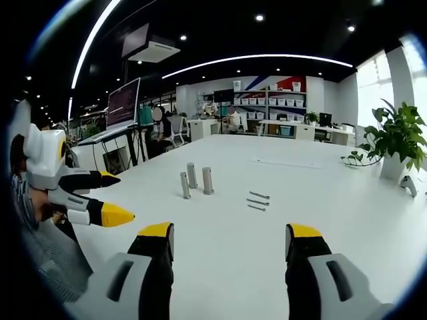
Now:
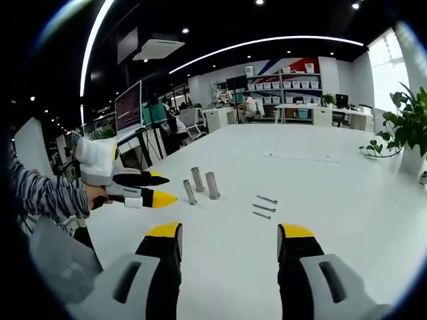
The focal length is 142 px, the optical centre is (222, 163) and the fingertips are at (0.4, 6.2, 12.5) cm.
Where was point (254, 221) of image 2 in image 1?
[249, 214]
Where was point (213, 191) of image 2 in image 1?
[208, 186]
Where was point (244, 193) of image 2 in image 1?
[237, 190]
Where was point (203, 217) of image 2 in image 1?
[197, 211]
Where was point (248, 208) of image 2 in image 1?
[242, 202]
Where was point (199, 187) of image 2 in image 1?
[192, 183]
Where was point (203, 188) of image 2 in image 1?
[196, 184]
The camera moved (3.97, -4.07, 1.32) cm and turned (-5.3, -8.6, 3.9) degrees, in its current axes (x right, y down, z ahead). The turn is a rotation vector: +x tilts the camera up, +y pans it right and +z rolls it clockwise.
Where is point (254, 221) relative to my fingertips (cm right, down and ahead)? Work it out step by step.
Same point in image 1: (249, 214)
Lens distortion: too large to triangulate
Depth by eye ≈ 24.3 cm
Right of the camera ≈ 6.0 cm
Down from the camera ≈ 10.9 cm
Offset = (right, down, depth) − fingertips = (6.0, 10.9, 24.3) − (0.4, 6.2, 12.5) = (5.6, 4.7, 11.8) cm
Would closing now pinch that exact spot? no
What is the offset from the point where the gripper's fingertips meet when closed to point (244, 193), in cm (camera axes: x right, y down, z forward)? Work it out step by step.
Same point in image 1: (237, 190)
Lens distortion: small
Corrected for the turn = (237, 190) rotated by (5.3, 8.6, -3.9) degrees = (260, 175)
Disparity in y = 175 − 193 = -18 px
Pixels from centre = 175 − 163 = 12 px
Depth = (focal length × move down − pixels from centre × move ahead) / disparity = (142 × (-4.07) − 12 × 1.32) / (-18) = (-577.94 − 15.84) / (-18) = -593.78 / (-18) = 33.0 cm
Right of the camera ≈ 5.4 cm
Down from the camera ≈ 7.3 cm
Offset = (right, down, depth) − fingertips = (5.4, 7.3, 33.0) − (0.4, 6.2, 12.5) = (5.0, 1.1, 20.5) cm
Would closing now pinch that exact spot? no
